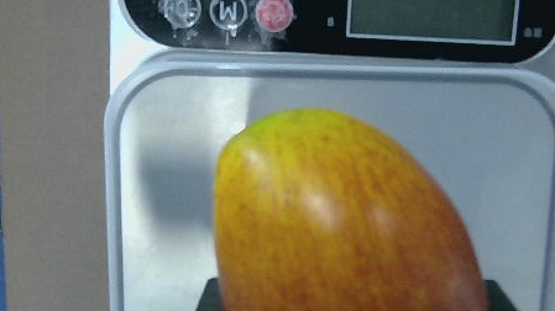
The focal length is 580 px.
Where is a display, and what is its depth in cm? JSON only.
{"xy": [429, 5], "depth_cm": 18.1}
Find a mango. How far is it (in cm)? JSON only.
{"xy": [347, 258], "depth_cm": 11.6}
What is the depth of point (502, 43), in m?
0.184
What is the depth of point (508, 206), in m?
0.183
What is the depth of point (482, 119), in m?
0.178
